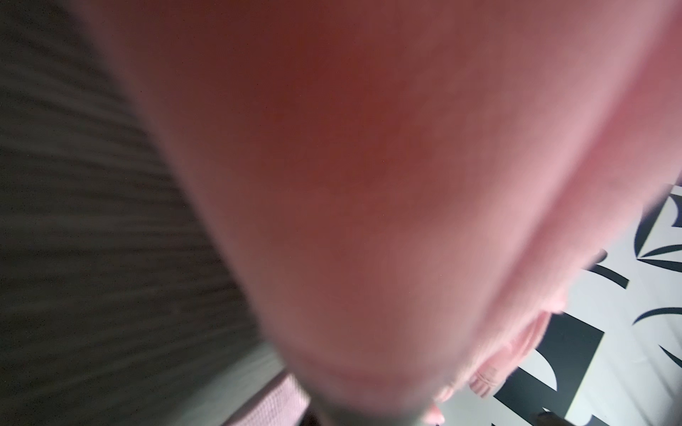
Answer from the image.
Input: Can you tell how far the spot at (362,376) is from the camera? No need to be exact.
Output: 3 inches.
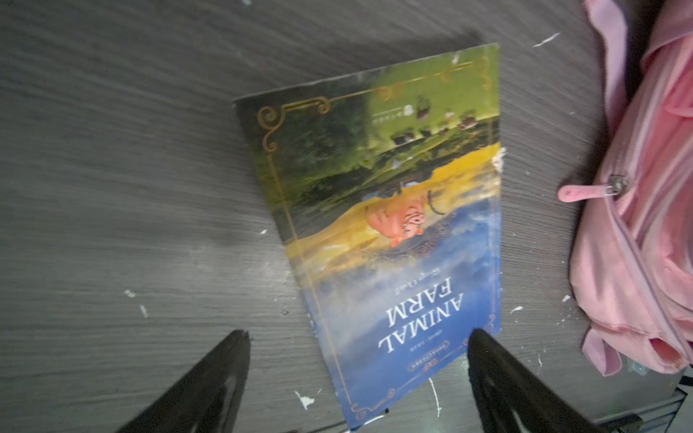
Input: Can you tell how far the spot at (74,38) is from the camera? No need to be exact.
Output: 4 inches.
